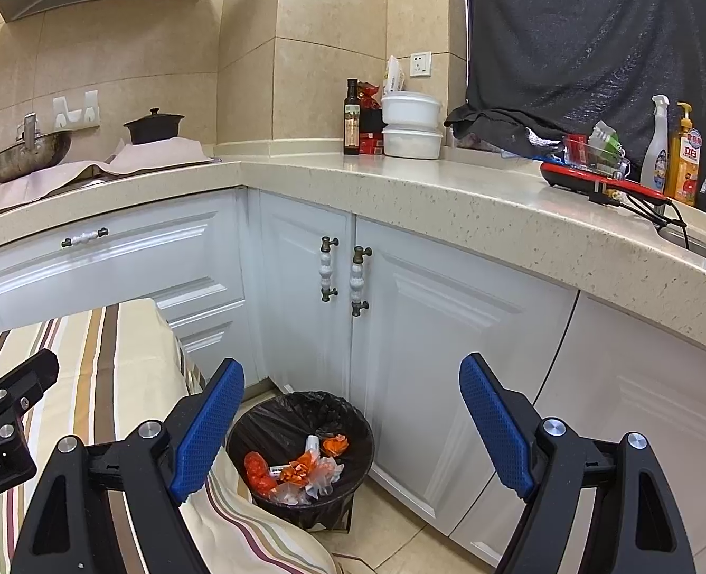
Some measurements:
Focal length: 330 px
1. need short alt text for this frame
Gripper view of a kitchen corner
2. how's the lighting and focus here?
evenly lit, mostly sharp
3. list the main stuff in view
A corner counter with bottles, white tubs and a black pot, cabinets below, a lined trash bin, a striped cloth and two gripper arms with blue pads.
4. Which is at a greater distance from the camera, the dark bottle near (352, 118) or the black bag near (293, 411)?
The dark bottle lies farther out.
